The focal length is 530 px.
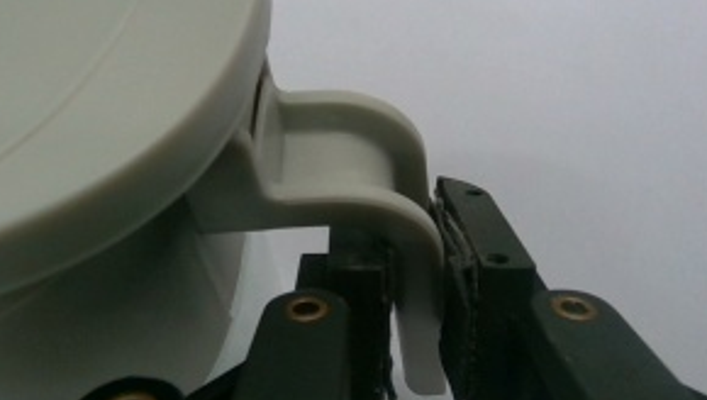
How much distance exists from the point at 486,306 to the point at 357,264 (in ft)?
0.066

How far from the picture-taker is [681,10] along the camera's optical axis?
0.240m

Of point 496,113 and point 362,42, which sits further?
point 362,42

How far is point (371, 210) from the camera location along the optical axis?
83 mm

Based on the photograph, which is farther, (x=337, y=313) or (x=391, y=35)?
(x=391, y=35)

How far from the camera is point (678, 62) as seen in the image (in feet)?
0.716

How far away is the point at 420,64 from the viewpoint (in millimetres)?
237

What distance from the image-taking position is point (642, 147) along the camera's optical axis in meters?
0.192

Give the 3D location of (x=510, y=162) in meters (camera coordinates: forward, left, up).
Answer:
(0.195, -0.058, 0.014)

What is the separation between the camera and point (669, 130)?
0.195m

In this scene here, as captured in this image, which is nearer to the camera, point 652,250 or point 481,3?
point 652,250

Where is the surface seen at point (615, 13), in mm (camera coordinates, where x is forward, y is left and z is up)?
(244, -123, 87)

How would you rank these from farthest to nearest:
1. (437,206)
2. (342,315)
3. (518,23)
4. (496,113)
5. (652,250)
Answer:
(518,23) > (496,113) > (652,250) > (437,206) > (342,315)

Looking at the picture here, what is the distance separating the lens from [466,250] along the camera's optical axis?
85 millimetres

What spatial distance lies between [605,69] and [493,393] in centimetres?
18.5

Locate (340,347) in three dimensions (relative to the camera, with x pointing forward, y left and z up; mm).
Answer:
(65, 2, -18)

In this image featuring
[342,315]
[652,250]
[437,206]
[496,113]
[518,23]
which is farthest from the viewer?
[518,23]

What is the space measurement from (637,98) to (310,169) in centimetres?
17.2

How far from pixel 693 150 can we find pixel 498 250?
0.149 metres

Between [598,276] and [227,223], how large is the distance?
0.126 meters

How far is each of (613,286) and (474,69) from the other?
11.3 centimetres

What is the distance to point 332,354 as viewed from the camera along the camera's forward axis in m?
0.064

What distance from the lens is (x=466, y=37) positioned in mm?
246
